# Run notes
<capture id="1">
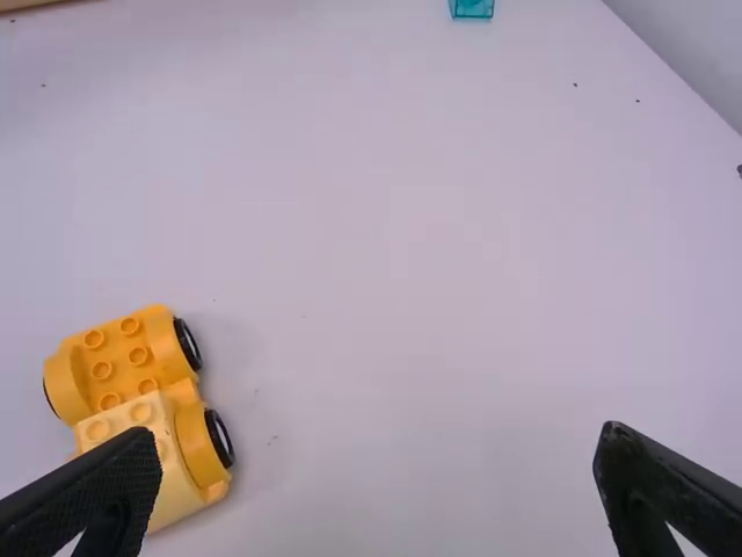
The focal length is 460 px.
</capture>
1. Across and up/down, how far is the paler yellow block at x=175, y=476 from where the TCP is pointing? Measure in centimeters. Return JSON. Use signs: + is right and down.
{"right_cm": -7.5, "down_cm": 6.7}
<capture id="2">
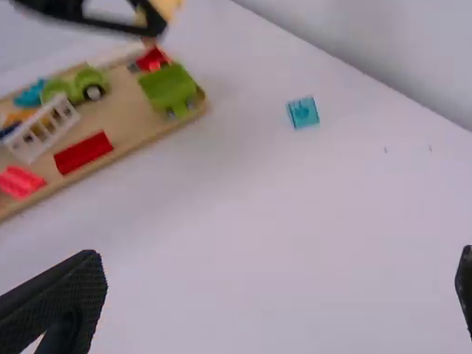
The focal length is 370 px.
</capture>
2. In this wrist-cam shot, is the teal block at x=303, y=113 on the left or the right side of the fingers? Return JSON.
{"value": "right"}
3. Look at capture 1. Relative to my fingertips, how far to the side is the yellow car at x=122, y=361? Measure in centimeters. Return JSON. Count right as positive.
{"right_cm": -11.3}
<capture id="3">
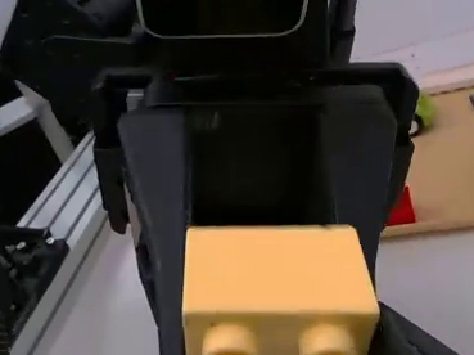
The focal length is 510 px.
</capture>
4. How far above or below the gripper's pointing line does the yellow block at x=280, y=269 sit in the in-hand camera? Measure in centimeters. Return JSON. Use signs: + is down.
{"down_cm": -1.4}
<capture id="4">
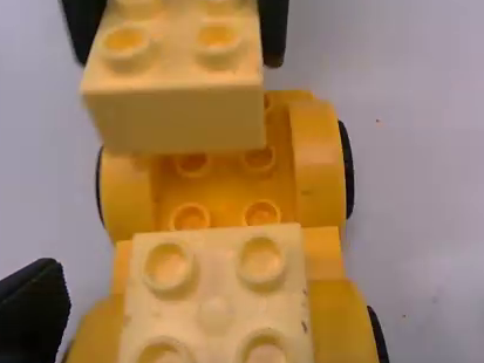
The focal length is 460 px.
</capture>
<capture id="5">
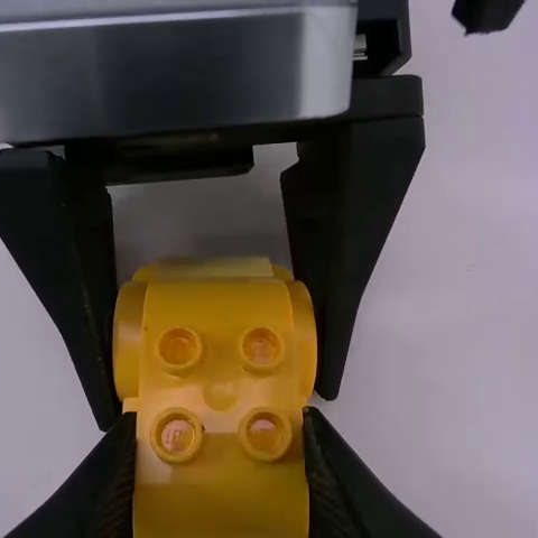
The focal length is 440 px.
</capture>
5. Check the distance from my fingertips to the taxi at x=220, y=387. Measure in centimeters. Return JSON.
{"value_cm": 1.5}
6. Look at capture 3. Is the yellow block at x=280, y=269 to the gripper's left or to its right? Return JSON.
{"value": "right"}
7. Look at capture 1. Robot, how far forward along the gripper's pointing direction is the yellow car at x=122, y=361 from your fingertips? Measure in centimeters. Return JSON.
{"value_cm": 9.6}
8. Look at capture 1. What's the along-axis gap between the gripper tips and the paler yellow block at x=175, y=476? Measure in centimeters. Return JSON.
{"value_cm": 5.1}
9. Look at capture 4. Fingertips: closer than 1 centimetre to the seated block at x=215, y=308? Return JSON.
{"value": false}
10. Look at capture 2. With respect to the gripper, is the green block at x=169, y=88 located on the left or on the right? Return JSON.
{"value": "left"}
